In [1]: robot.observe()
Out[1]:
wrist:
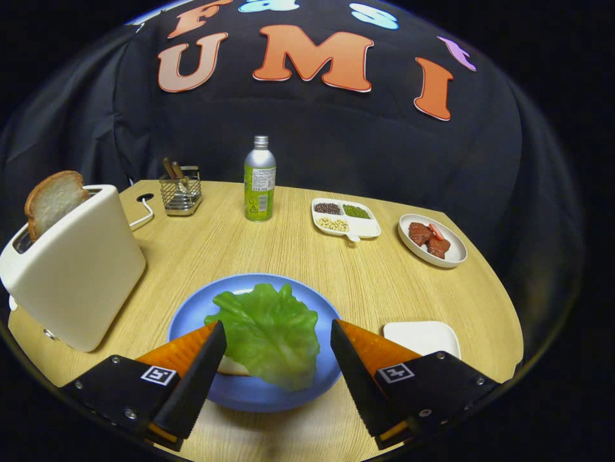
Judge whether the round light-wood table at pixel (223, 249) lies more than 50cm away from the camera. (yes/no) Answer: No
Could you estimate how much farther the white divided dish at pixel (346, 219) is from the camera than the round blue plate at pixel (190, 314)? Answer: Approx. 28.6cm
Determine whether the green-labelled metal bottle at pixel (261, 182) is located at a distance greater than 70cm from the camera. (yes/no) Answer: No
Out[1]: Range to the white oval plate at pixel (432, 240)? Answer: Approx. 45.4cm
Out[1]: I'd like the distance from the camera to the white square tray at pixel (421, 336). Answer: Approx. 23.8cm
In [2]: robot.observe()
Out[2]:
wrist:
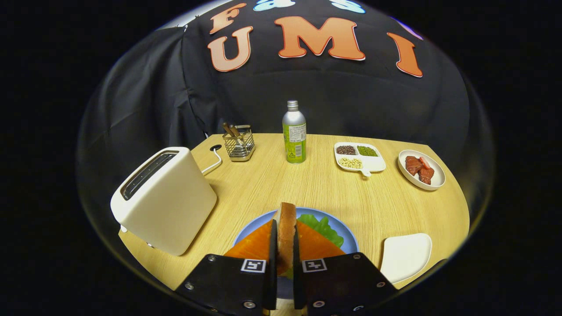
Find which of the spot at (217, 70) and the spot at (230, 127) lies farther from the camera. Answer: The spot at (217, 70)
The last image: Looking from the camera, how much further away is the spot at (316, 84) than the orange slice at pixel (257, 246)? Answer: Approx. 42.3cm
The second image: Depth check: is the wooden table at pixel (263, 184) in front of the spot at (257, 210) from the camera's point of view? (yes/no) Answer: No
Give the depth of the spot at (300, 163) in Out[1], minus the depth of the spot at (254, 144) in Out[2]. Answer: 9.8cm
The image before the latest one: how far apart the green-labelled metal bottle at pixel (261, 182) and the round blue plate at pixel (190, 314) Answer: Approx. 29.7cm
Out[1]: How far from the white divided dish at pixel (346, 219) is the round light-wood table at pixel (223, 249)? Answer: Approx. 28.6cm
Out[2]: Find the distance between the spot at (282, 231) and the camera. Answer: Approx. 11.5cm
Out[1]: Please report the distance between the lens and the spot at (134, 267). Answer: Approx. 22.0cm
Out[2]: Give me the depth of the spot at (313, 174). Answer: Approx. 38.6cm
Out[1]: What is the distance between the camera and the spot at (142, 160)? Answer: Approx. 68.2cm
